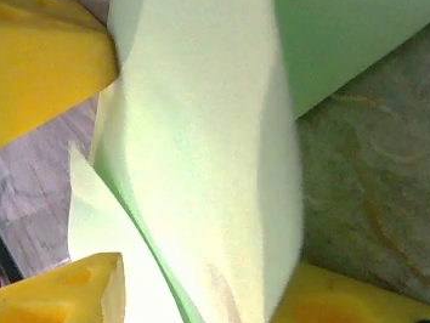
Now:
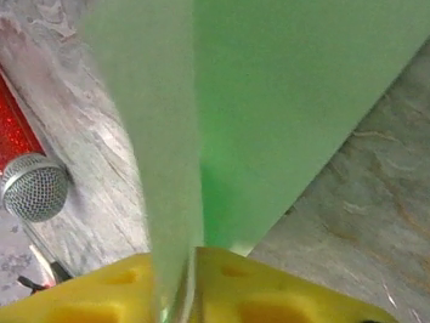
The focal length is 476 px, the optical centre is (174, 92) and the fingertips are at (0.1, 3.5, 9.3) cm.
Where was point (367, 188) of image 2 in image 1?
[330, 176]
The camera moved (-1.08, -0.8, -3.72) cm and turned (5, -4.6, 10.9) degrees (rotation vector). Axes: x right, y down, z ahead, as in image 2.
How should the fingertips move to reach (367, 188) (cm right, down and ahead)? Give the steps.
In image 1: (330, 176)
Lens distortion: small
With the camera's turn undone = (330, 176) rotated by (-5, 4.6, -10.9) degrees = (394, 186)
Disparity in x = 394 − 367 = 27 px
Pixels from centre = 394 − 174 = 220 px
Depth = (focal length × move right − pixels from centre × move ahead) ÷ disparity = (476 × (-1.08) − 220 × (-3.72)) ÷ 27 = (-514.08 − (-818.4)) ÷ 27 = 304.32 ÷ 27 = 11.3 cm
Right of the camera = (x − centre x) × depth ÷ focal length = (367 − 174) × 11.3 ÷ 476 = 4.6 cm
Down from the camera = (y − centre y) × depth ÷ focal length = (188 − 92) × 11.3 ÷ 476 = 2.3 cm
Offset = (right, down, depth) − fingertips = (4.6, 2.3, 11.3) − (0.1, 3.5, 9.3) = (4.5, -1.2, 2.0) cm
Would the fingertips close on that exact spot? no
